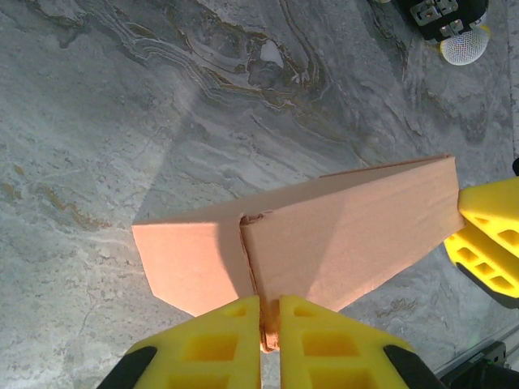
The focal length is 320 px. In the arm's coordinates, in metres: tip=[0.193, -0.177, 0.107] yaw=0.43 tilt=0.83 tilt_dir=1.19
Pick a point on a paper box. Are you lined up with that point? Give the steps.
Paper box: at (325, 239)
Where the gripper would land if lowered straight down: (202, 291)
Error right in the image ≈ 0.024 m
Error up in the image ≈ 0.021 m
Image right, in the arm's axes = (cos(yaw), sin(yaw)) = (cos(0.43), sin(0.43)) = (0.909, 0.417)
Image up, in the arm's axes = (-sin(yaw), cos(yaw)) = (-0.417, 0.909)
Move = error right × image right + error up × image up = 0.024 × (0.909, 0.417) + 0.021 × (-0.417, 0.909) = (0.013, 0.029) m
Goal = tip + move = (0.193, -0.177) + (0.013, 0.029) = (0.206, -0.148) m
Distance to move = √(0.013² + 0.029²) = 0.032 m
Lined up (within 0.02 m)? 0.032 ≥ 0.02, so no
